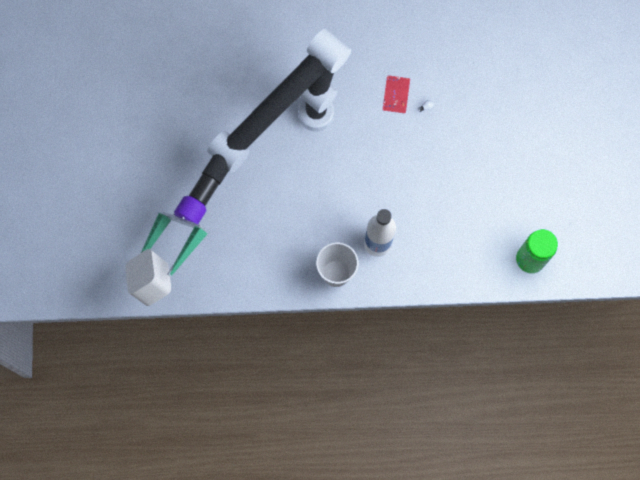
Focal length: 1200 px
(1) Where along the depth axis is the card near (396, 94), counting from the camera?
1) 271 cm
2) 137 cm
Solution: 1
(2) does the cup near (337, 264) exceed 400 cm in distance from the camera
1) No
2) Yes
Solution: 1
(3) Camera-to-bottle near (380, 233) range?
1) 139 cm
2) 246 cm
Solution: 2
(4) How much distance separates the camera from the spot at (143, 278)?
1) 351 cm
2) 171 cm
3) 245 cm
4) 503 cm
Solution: 3
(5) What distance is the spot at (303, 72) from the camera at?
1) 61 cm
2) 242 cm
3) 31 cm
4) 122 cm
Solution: 2
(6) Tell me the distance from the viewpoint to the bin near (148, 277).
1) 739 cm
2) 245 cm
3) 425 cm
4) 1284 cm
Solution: 2
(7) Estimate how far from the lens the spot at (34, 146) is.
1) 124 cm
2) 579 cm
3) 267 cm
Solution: 3
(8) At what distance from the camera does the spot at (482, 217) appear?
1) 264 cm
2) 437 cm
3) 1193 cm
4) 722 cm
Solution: 1
